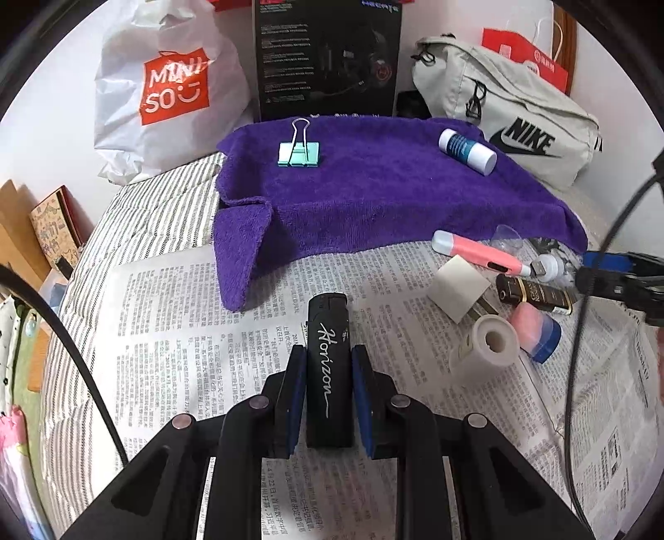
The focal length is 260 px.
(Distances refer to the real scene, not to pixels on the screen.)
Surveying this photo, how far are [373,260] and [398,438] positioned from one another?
120 millimetres

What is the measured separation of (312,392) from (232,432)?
5.0 centimetres

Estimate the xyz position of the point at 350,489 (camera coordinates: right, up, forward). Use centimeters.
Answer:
(1.0, -8.7, 8.5)

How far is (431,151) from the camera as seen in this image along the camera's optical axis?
28.5cm

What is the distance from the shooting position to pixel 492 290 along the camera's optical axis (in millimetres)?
153

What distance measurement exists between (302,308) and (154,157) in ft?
0.96

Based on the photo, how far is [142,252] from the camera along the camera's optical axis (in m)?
0.18

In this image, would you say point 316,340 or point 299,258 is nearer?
point 316,340

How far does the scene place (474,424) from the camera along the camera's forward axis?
6.3 cm

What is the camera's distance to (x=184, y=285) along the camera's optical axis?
0.497ft

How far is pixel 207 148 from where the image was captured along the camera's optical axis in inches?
10.78

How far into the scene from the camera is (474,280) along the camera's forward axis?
5.06 inches

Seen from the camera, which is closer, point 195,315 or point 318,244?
point 195,315

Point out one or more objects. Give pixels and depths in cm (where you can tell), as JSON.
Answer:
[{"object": "white charger", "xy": [459, 287], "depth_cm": 12.7}, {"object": "tape roll", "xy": [490, 343], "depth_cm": 10.5}, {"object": "purple towel", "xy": [374, 195]}, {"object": "teal binder clip", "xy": [300, 153], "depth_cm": 23.7}, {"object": "pink pen", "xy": [477, 254], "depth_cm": 16.0}, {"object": "blue-and-white bottle", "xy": [468, 150], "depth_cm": 24.8}]

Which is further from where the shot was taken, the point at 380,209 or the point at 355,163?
the point at 355,163

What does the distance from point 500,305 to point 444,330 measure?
5.3 centimetres

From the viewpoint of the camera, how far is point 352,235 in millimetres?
160

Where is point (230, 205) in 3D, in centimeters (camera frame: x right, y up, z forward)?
(-6.0, 5.2, 14.6)
